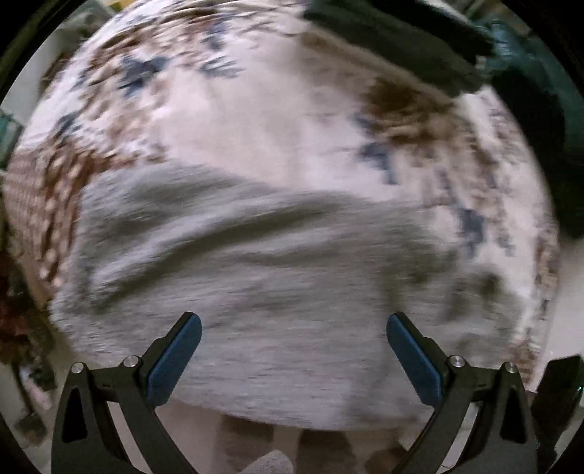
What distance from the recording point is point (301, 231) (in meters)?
0.213

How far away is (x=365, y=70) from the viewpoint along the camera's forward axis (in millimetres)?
275

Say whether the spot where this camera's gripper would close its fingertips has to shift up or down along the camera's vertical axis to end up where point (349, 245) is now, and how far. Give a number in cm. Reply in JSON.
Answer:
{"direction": "up", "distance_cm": 3.5}

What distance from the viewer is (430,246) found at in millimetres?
256

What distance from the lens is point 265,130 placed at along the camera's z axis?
0.246 meters

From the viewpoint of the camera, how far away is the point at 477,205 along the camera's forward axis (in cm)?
29.8

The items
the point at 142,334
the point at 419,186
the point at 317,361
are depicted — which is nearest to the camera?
the point at 142,334

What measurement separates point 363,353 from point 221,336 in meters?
0.160

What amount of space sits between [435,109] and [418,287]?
327mm

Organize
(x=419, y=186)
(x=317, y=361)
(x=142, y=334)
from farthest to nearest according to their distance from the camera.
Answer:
1. (x=419, y=186)
2. (x=317, y=361)
3. (x=142, y=334)

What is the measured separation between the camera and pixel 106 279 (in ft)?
0.551

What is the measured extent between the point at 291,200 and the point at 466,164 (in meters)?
0.341

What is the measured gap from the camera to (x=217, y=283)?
19.9 cm

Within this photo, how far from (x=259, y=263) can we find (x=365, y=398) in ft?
0.711

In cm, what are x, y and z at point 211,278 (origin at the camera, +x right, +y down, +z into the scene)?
(-7.9, 3.0, 19.8)

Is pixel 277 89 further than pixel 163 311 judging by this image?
Yes

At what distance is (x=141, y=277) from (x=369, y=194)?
27.5 centimetres

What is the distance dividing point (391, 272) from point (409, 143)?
0.199m

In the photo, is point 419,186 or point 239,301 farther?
point 419,186

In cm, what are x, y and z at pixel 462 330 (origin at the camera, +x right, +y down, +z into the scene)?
(27.5, 13.8, 27.5)

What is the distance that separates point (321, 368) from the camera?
0.217 meters

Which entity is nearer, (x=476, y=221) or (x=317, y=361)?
(x=317, y=361)

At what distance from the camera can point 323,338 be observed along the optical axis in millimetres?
222

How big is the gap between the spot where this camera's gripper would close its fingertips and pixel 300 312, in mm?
90

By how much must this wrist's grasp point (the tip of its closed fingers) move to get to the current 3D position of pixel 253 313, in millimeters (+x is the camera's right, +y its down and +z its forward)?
(-41, 30, 76)

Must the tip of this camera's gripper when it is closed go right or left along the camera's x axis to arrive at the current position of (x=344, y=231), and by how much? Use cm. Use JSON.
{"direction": "right", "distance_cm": 4.9}

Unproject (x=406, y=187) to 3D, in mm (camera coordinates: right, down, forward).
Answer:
(152, -82, 276)
